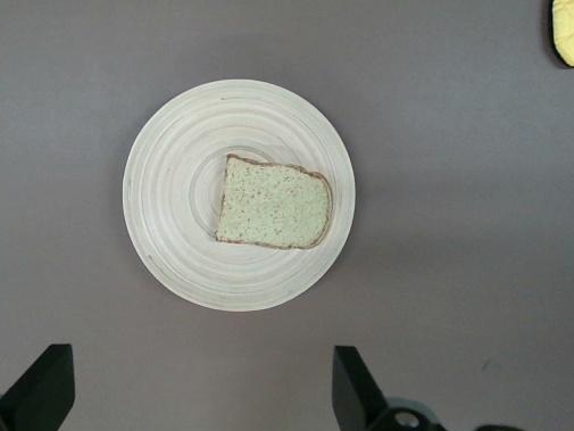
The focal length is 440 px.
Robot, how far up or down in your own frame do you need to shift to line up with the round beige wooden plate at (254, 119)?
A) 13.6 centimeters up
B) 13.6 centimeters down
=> A
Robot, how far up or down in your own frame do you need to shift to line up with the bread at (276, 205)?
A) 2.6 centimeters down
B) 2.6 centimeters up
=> B
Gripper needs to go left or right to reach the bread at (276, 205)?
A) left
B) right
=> B
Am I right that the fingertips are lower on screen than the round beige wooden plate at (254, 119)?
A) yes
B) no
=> A
